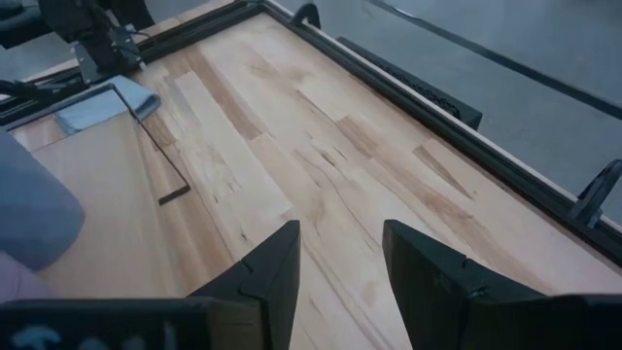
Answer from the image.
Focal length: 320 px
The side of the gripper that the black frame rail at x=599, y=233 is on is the right.
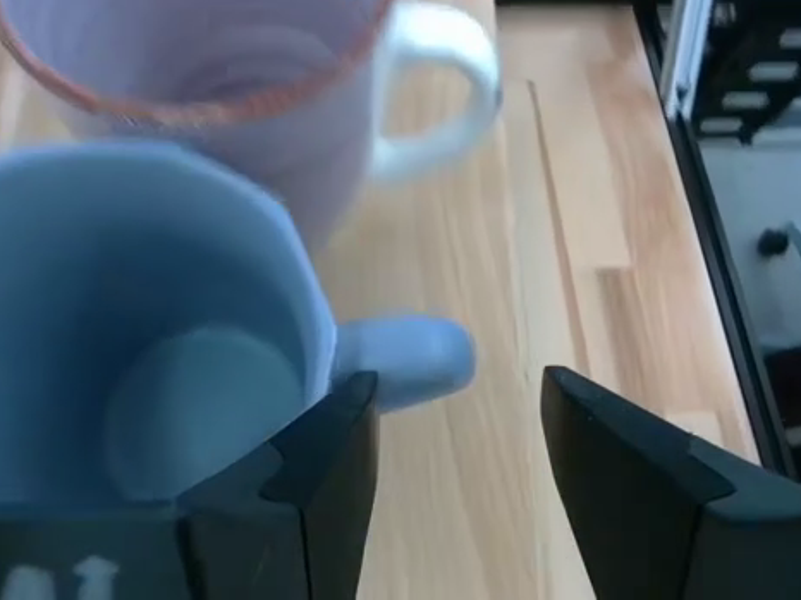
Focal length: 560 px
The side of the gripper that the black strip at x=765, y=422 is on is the right.
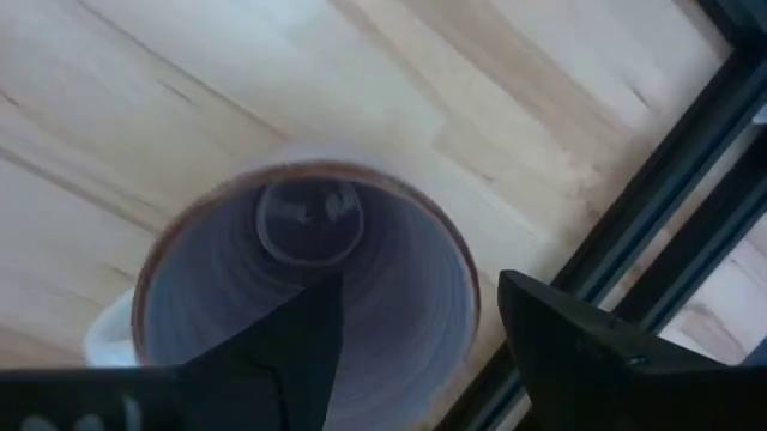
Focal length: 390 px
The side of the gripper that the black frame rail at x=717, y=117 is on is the right.
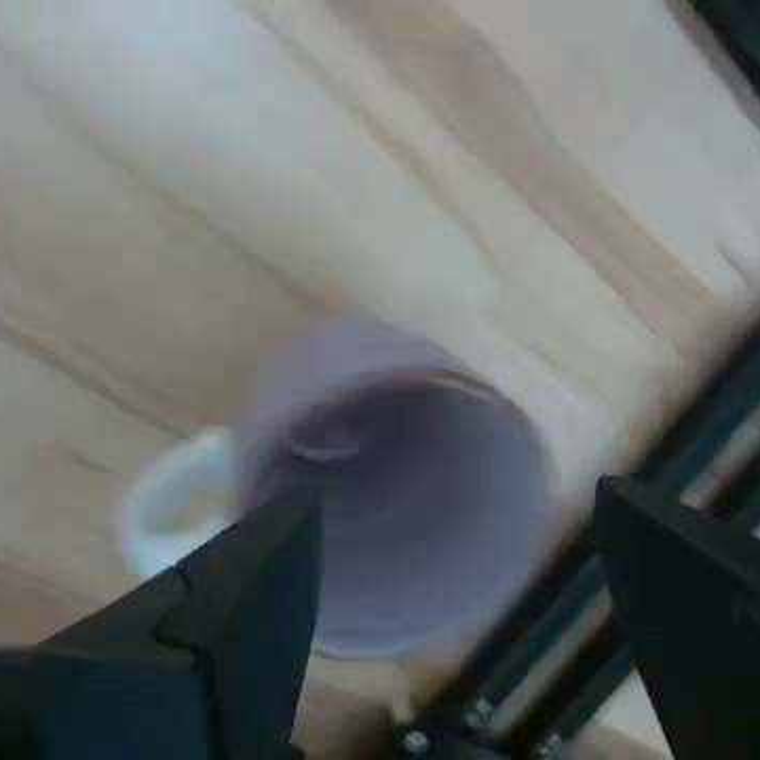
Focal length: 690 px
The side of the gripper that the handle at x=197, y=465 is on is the left.
